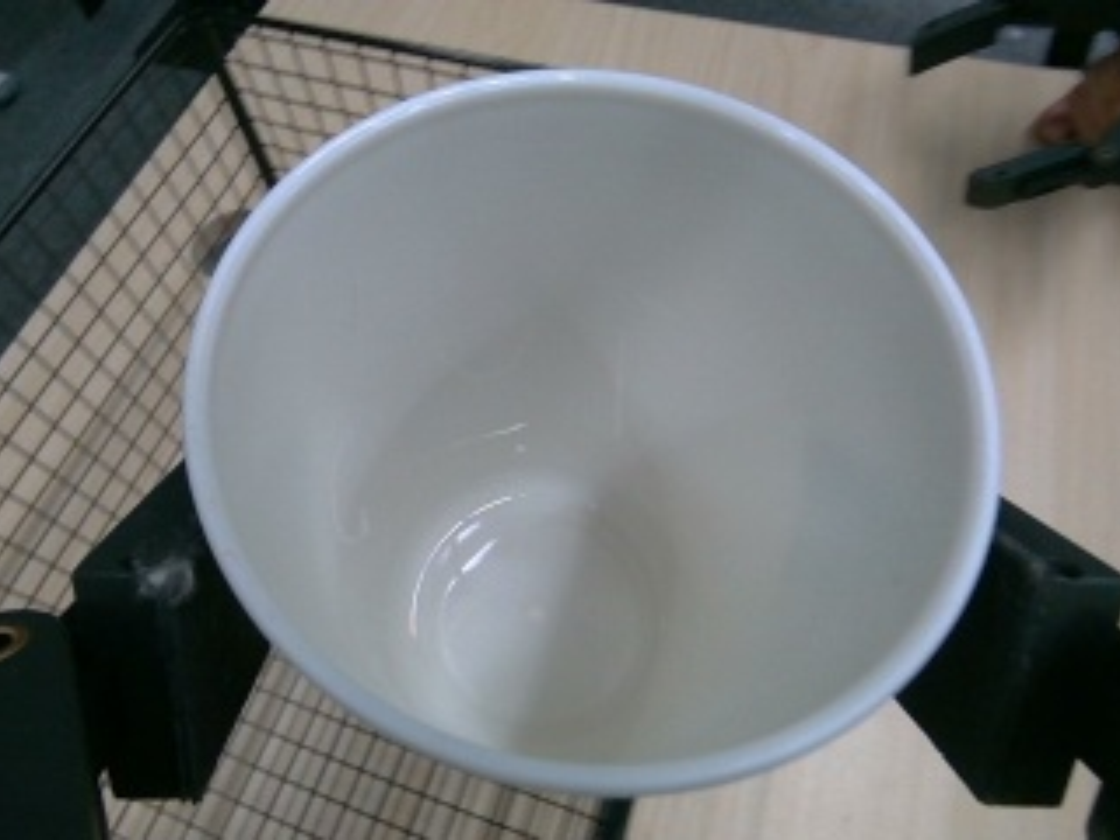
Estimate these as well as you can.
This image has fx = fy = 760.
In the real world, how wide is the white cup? 6.2 centimetres.
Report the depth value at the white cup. 12.1 centimetres.
